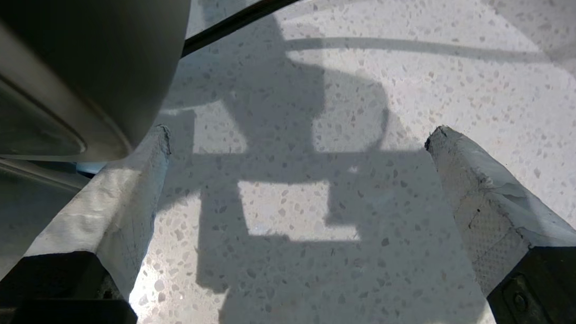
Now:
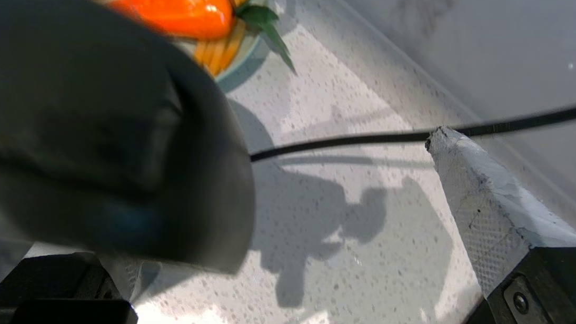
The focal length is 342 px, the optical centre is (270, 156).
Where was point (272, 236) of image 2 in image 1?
[286, 161]
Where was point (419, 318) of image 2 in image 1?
hidden
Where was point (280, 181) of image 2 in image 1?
[299, 81]
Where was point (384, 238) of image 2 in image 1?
hidden
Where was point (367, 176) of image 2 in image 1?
[432, 74]
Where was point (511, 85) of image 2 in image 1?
out of view
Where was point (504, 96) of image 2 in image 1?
out of view
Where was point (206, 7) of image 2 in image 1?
out of view
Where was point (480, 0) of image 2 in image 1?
out of view
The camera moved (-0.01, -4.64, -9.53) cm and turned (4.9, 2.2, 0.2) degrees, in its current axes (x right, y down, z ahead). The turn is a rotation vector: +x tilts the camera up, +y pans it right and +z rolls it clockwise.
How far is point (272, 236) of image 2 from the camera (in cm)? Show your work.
In image 1: (286, 161)
Lens distortion: small
With the camera's turn undone = (286, 161) rotated by (-4.9, -2.2, -0.2) degrees = (273, 190)
Shift in y = 190 - 236 = -46 px
Pixels from centre = 190 - 156 = 34 px
Depth = (focal length * move down - pixels from centre * move ahead) / shift = (342 * (-4.64) - 34 * (-9.53)) / (-46) = (-1586.88 - (-324.02)) / (-46) = -1262.86 / (-46) = 27.5 cm
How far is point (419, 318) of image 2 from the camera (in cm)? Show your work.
In image 1: hidden, so can't triangulate
Depth by eye ~ 25.5 cm
